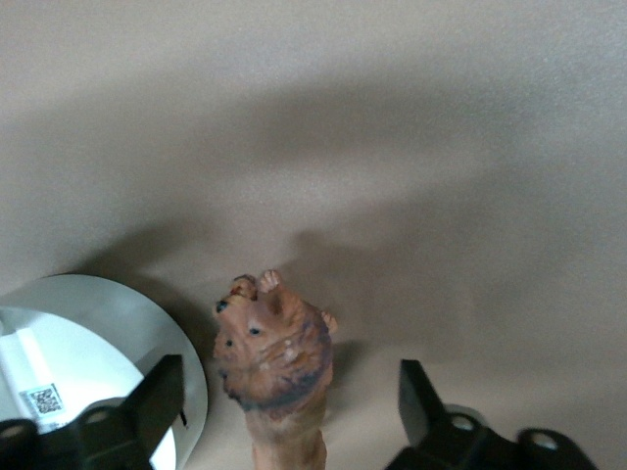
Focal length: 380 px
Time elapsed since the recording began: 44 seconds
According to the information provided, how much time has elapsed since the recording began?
The elapsed time since the recording began is 44 seconds.

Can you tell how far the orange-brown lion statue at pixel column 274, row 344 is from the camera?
10.4 cm

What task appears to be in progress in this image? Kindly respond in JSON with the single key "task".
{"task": "The gripper appears to be positioned with its open jaws near a figurine, possibly to grasp it."}

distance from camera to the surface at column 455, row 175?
15.2 cm

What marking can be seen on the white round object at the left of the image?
A square black-and-white code resembling a QR code is visible on it.

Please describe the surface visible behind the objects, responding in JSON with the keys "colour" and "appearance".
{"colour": "beige-grey", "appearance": "plain, with soft shadows"}

